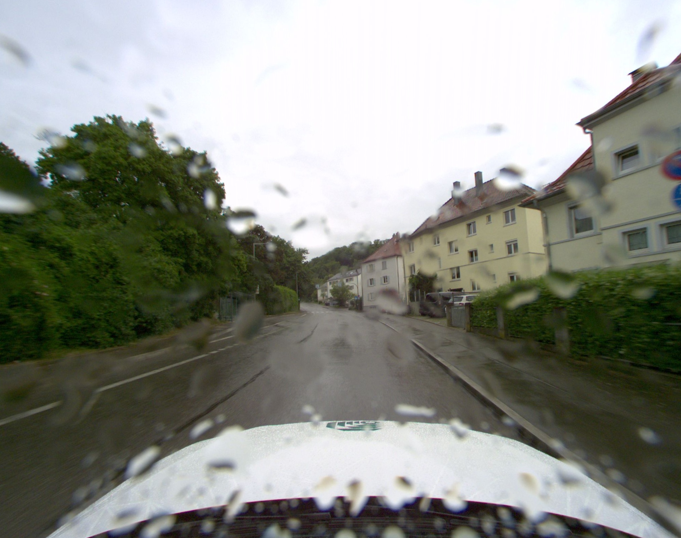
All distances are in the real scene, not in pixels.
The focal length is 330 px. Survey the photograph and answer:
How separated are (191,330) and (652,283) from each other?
58.0 feet

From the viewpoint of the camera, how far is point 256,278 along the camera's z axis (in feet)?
116

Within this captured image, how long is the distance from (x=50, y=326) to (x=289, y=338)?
7905 millimetres

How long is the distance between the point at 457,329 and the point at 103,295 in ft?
44.9

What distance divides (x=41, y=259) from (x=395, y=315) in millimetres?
24742

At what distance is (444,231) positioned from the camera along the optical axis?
3552 centimetres

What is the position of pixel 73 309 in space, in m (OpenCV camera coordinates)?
(-7.96, 1.23, 9.96)

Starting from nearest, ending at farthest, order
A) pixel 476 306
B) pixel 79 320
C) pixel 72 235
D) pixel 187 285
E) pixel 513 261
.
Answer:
pixel 79 320, pixel 72 235, pixel 476 306, pixel 187 285, pixel 513 261

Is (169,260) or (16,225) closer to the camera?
(16,225)

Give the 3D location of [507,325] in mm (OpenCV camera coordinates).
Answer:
(5216, 1762, 10004)

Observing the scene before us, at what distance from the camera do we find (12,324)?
744cm

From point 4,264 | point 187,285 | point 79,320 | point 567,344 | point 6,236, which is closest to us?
point 567,344

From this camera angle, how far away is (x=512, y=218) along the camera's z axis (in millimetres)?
29078

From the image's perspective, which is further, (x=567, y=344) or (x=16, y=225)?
(x=16, y=225)

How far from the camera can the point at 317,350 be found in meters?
10.5

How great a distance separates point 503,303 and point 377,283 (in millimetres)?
52191

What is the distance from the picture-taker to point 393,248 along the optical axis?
61.4m

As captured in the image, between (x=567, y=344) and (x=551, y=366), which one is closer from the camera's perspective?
(x=551, y=366)

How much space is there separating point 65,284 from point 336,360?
8400 mm

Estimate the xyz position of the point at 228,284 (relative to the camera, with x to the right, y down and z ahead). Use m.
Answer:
(-6.57, 0.98, 19.52)

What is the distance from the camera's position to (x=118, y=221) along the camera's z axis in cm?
1489

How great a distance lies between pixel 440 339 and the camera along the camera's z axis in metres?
10.9

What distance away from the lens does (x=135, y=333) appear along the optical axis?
38.4 ft
